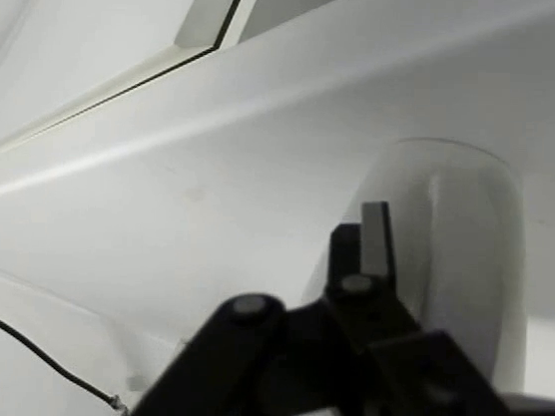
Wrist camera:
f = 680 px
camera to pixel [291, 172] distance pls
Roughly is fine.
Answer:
255 millimeters.
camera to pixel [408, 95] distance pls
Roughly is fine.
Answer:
179 millimeters.
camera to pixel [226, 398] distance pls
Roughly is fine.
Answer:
101 millimeters.
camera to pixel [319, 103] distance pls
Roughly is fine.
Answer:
201 millimeters.
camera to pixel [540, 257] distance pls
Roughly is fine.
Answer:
249 millimeters.
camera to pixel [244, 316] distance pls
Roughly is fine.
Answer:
119 millimeters.
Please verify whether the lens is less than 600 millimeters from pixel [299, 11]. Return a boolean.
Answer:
True
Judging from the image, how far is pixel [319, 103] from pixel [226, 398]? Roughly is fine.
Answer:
117 millimeters.
